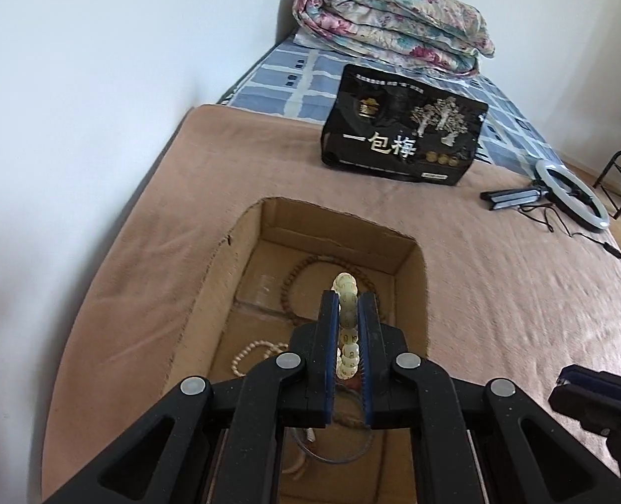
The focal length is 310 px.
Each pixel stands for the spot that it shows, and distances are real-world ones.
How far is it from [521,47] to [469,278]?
1589mm

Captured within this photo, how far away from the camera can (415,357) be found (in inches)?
3.13

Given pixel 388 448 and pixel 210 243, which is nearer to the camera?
pixel 388 448

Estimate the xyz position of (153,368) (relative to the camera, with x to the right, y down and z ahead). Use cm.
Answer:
(-13.7, 10.3, 22.8)

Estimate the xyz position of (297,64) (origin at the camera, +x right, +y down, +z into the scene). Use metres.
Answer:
(-0.050, -0.530, 0.759)

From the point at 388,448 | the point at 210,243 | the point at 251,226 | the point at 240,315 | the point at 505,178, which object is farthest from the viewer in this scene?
the point at 505,178

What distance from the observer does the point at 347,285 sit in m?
0.125

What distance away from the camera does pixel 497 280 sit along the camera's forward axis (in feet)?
1.139

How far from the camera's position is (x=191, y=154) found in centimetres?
40.2

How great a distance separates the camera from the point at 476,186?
476 mm

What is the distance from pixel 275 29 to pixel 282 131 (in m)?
0.648

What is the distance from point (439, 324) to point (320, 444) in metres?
0.176

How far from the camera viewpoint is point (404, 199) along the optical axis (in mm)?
422

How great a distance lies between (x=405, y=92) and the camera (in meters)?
0.358

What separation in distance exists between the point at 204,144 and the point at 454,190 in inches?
15.83

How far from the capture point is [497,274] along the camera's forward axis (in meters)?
0.355

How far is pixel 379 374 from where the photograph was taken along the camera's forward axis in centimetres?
7.8

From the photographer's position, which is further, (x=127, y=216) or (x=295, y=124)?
(x=295, y=124)

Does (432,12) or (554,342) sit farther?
(432,12)

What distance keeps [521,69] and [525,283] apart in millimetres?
1553

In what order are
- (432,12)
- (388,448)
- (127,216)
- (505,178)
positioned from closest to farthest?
(388,448)
(127,216)
(505,178)
(432,12)

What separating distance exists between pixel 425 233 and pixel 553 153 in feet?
2.622

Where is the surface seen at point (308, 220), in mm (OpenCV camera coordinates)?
(-2, -31, 301)
